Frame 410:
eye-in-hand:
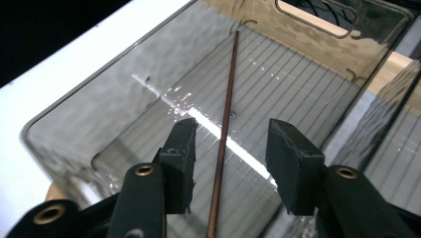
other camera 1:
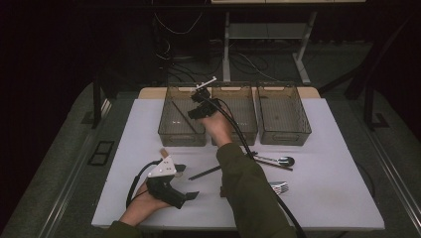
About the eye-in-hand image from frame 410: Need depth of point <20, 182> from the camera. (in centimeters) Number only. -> 20.3
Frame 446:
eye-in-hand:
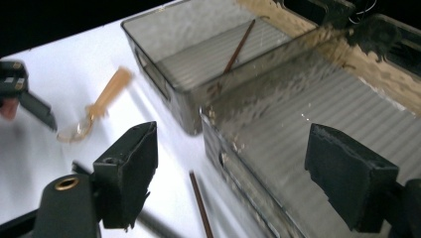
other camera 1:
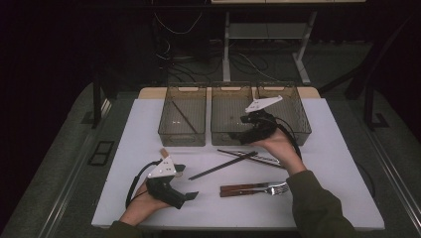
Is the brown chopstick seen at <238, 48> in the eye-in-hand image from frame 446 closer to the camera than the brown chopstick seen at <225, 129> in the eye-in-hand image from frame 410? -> no
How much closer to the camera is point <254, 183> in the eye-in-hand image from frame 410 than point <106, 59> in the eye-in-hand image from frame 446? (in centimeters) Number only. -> 16.0
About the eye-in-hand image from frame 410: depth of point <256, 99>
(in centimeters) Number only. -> 22.5
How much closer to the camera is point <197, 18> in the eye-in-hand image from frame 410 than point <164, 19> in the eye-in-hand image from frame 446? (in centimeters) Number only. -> 8.9
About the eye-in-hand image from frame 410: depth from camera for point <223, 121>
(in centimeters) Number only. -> 21.1
